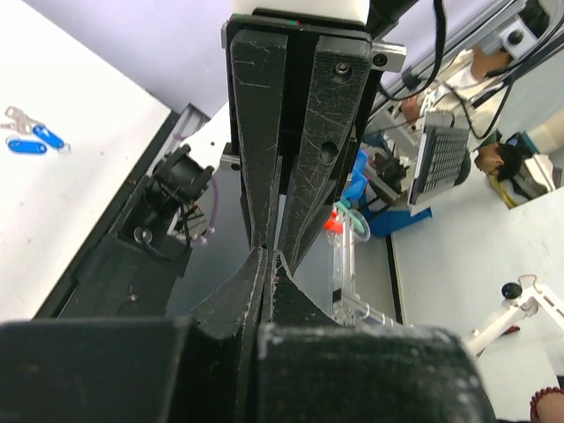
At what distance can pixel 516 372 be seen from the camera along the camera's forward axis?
5.624 ft

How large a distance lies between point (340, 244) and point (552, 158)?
2.322 meters

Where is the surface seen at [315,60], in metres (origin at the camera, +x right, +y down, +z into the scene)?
(0.014, -0.060, 0.133)

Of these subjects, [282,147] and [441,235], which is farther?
[441,235]

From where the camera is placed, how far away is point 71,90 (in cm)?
61.5

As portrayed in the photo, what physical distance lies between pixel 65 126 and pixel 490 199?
2.533 m

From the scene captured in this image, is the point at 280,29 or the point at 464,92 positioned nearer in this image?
the point at 280,29

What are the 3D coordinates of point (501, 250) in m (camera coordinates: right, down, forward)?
(1.368, 0.218, 2.116)

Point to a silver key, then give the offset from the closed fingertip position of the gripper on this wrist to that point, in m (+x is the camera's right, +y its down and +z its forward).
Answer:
(16, 116), offset (-0.399, -0.168, 0.375)

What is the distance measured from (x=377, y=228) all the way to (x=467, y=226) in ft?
2.042

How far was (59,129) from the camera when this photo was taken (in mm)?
563

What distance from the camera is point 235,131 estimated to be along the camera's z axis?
0.593 ft

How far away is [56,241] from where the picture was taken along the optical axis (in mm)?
480

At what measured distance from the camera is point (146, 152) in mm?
664

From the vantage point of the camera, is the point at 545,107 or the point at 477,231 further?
the point at 545,107

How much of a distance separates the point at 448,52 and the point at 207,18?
1.494 ft

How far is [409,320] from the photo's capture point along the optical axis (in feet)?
7.735

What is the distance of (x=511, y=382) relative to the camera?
170.8cm
